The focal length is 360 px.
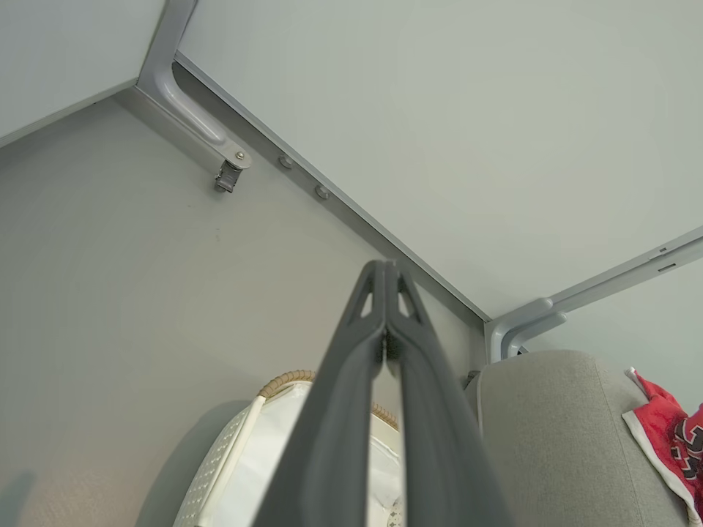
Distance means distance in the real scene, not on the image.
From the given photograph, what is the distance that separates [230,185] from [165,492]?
0.450 m

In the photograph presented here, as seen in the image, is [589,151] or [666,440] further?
[589,151]

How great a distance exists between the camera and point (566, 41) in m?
0.497

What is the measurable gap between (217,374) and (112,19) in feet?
1.505

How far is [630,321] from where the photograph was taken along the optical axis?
841mm

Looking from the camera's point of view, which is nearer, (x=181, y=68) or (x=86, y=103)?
(x=86, y=103)

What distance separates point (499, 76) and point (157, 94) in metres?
0.545

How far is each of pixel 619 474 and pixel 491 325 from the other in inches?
19.32

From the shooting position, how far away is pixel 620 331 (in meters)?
0.872

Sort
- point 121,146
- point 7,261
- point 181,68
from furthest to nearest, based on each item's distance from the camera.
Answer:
point 181,68, point 121,146, point 7,261

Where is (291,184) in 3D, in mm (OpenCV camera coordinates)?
(-133, -176, 795)

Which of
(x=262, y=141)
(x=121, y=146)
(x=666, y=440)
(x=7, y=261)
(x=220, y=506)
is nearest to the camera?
(x=220, y=506)

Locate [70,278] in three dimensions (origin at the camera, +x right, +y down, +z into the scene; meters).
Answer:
(-0.349, 0.019, 0.453)

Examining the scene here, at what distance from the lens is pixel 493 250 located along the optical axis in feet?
2.581

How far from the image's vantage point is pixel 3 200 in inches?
17.37

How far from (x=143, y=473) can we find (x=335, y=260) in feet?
1.570

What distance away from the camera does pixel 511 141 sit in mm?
618

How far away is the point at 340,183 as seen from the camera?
756 millimetres

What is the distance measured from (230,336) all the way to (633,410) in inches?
24.27

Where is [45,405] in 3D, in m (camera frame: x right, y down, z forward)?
(-0.323, 0.151, 0.384)

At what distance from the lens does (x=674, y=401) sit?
520 mm

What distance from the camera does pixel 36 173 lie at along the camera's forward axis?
47.9cm
